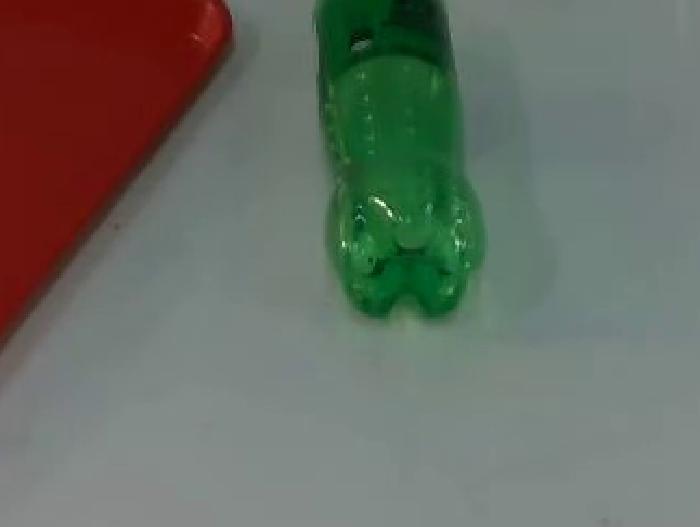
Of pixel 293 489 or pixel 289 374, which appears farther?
pixel 289 374

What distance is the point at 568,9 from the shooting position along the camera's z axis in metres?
0.652

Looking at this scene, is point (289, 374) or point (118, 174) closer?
point (289, 374)

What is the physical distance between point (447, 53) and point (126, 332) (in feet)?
0.576

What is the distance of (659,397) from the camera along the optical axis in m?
0.477

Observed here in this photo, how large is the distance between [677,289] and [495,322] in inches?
2.88

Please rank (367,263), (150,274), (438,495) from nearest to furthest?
(438,495) < (367,263) < (150,274)

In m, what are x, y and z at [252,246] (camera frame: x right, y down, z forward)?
(-0.040, -0.007, 0.547)

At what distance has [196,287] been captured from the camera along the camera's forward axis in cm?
53.2

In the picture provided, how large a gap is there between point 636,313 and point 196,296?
0.173m

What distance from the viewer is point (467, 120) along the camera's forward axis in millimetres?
597

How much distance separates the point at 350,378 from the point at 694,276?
14.4 centimetres

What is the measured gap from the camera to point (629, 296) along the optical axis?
0.515 metres

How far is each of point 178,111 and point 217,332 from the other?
0.428 ft

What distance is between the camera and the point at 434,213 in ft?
1.582

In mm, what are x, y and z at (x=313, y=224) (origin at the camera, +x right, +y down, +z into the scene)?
(-15, -16, 554)

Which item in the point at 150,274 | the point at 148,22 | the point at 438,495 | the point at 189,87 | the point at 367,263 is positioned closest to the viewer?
the point at 438,495

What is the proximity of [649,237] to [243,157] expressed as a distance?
7.04 inches

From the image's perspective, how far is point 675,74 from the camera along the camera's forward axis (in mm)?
611

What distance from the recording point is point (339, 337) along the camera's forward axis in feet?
1.668

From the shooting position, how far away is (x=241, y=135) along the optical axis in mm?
598

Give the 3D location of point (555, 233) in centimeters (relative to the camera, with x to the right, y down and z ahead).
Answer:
(8.4, -1.2, 54.3)

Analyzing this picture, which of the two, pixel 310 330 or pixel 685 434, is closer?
pixel 685 434
